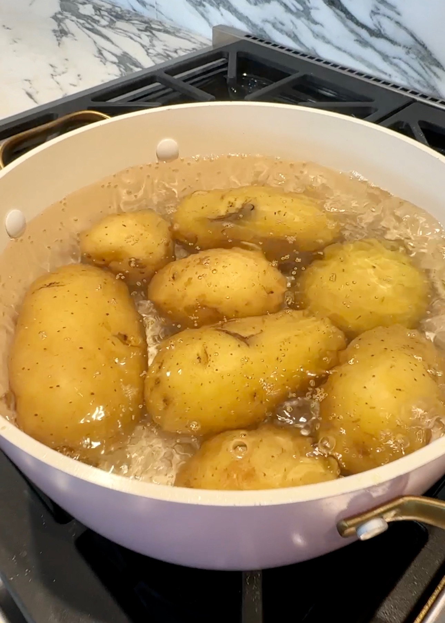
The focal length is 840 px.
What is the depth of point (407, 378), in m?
0.428
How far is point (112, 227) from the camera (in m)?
0.519
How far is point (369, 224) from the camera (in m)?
0.560
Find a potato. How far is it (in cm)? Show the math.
Pixel: (78, 361)
Edge pixels: (77, 455), (78, 264)
Size in pixels = sqrt((78 - 77)^2 + (455 - 264)^2) = 191 px
Real size ≈ 10.0 cm
Depth = focal length * real size / size in pixels = 840 * 10.0 / 191 = 44.0 cm
